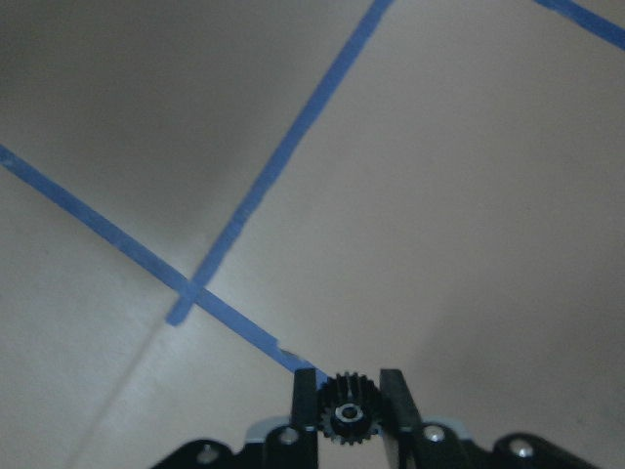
Query: Can you tell how far the small black toothed bearing gear is from the camera in centimeters?
Result: 14.6 cm
